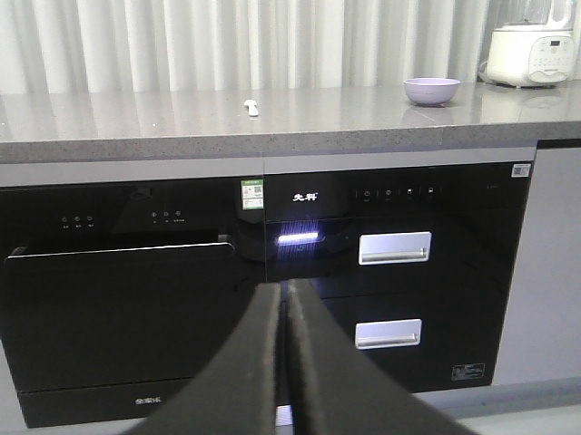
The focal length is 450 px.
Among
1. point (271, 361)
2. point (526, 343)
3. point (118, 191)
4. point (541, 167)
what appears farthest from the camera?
point (526, 343)

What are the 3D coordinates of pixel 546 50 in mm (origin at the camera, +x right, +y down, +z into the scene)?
(772, -435, 1316)

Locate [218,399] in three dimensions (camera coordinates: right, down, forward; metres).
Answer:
(-0.009, 0.030, 0.068)

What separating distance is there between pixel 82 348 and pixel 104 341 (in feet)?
0.17

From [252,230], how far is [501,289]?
0.63 metres

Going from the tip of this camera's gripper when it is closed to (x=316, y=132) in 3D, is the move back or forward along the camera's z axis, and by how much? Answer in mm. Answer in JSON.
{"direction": "forward", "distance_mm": 775}

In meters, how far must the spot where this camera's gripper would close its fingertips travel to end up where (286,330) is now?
0.01

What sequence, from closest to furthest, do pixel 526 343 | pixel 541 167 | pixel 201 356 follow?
pixel 541 167, pixel 201 356, pixel 526 343

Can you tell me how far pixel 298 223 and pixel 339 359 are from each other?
2.950 feet

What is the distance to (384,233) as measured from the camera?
1.01m

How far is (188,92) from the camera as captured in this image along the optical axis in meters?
1.40

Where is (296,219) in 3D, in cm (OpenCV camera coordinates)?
(3.5, 4.5, 97.6)

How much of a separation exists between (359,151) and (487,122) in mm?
275

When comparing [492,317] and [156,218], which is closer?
[156,218]

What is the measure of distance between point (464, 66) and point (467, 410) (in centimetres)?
109.6

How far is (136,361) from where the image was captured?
3.398 feet

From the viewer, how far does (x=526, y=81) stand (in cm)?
135.8

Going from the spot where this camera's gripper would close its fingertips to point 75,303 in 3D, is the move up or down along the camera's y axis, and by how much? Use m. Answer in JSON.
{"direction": "down", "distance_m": 0.190}

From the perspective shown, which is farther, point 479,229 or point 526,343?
point 526,343

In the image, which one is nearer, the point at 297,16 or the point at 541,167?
the point at 541,167

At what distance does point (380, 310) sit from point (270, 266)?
29.9 cm

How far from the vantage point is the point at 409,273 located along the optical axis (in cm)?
105.9

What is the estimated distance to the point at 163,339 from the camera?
1034 mm

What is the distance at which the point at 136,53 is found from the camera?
1.39 metres

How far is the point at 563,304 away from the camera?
3.738 ft

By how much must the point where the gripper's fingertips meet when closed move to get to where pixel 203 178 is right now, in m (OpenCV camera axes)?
(-0.149, -0.069, 0.754)

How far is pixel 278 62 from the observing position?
150.4 cm
